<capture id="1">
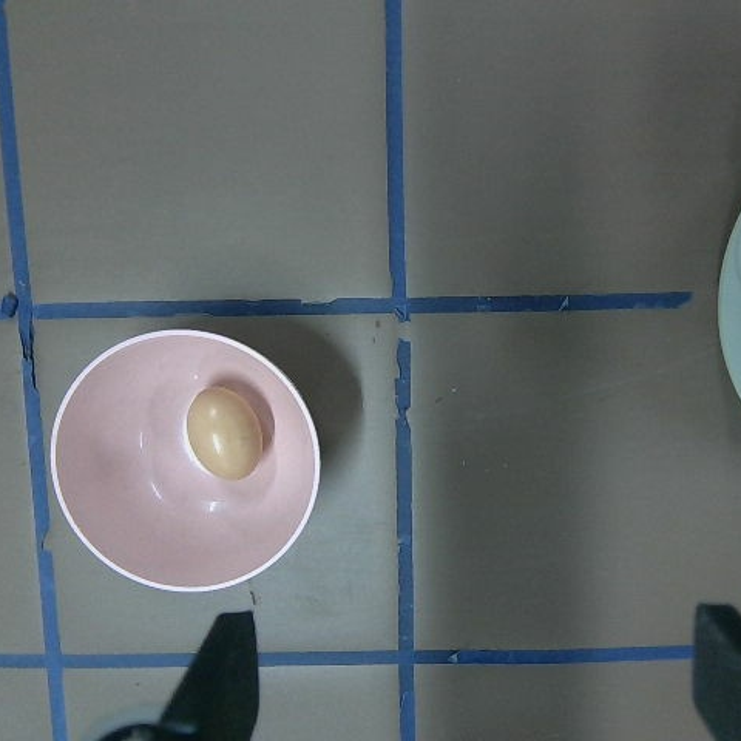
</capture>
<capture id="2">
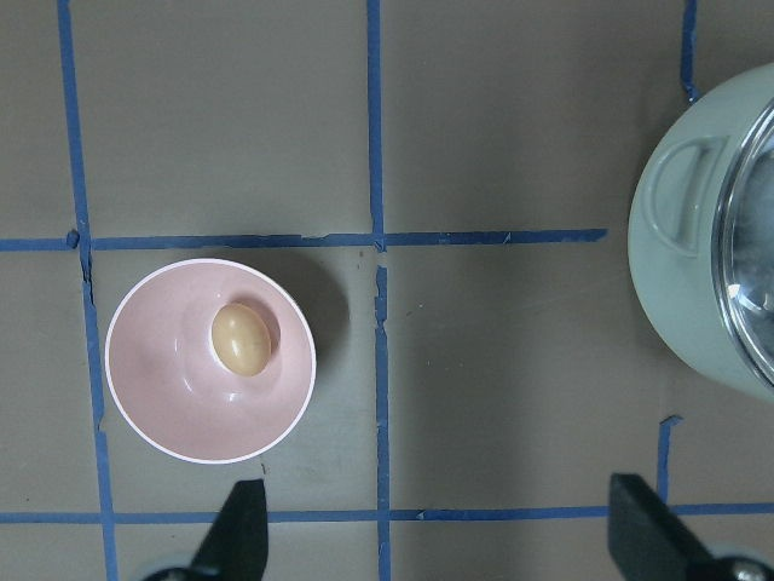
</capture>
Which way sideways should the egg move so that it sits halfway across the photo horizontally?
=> right
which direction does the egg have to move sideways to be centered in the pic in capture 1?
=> right
